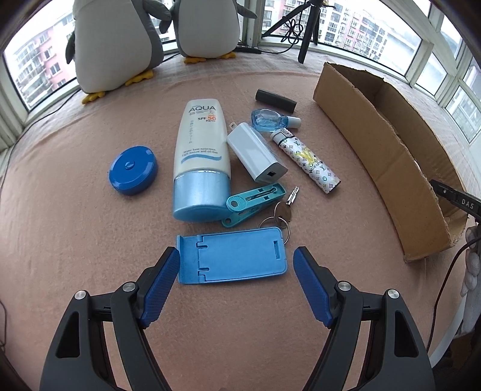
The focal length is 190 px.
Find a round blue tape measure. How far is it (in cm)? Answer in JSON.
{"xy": [132, 171], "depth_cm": 14.2}
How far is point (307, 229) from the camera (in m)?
0.141
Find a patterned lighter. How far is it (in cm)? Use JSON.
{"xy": [296, 149], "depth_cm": 16.3}
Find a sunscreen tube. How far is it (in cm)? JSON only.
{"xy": [201, 159], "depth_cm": 13.1}
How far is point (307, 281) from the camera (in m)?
0.086
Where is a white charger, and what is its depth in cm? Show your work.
Location: (246, 141)
Edge pixels: (241, 162), (266, 142)
Size in pixels = √((266 - 241)² + (162 - 142)²) = 32 px
Actual size ≈ 2.4 cm
Depth = focal length × actual size / size in pixels = 190 × 2.4 / 32 = 14.2 cm
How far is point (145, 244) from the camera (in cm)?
12.9
